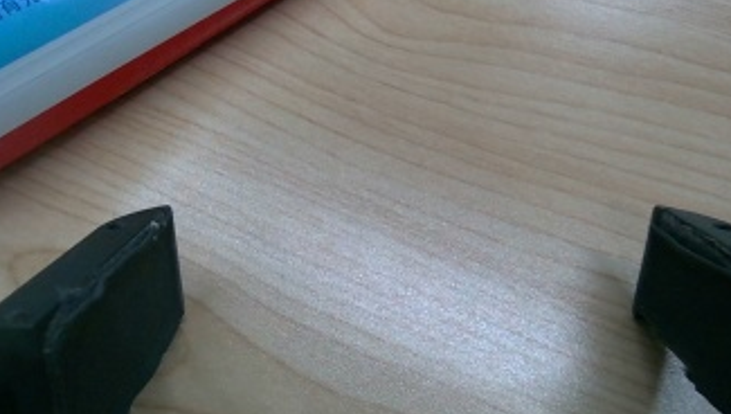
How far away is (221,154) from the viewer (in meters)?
0.117

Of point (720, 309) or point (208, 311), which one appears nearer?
point (720, 309)

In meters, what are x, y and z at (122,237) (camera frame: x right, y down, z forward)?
(-0.037, 0.005, 0.073)

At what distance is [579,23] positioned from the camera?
13.4 cm

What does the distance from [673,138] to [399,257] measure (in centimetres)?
7.4

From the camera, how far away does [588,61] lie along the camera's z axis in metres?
0.128

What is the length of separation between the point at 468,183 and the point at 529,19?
0.056 meters

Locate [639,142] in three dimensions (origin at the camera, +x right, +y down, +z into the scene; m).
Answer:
(0.066, -0.015, 0.118)

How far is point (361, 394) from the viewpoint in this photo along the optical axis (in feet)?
0.308

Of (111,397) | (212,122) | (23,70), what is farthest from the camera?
(212,122)

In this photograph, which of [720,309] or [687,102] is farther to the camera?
[687,102]

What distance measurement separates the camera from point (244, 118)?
0.121m

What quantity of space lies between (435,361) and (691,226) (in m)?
0.050

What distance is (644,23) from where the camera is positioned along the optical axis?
134 mm

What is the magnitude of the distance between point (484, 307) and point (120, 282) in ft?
0.223

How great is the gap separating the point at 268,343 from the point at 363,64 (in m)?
0.074

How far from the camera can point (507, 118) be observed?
12.1 cm

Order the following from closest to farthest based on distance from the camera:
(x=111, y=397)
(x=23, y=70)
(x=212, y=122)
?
1. (x=111, y=397)
2. (x=23, y=70)
3. (x=212, y=122)

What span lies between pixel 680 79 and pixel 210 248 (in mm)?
125

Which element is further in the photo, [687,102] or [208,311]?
[687,102]

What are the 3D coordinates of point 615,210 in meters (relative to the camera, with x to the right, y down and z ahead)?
(0.056, 0.001, 0.110)

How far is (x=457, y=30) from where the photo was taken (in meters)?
0.133

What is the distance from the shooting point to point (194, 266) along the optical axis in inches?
4.13
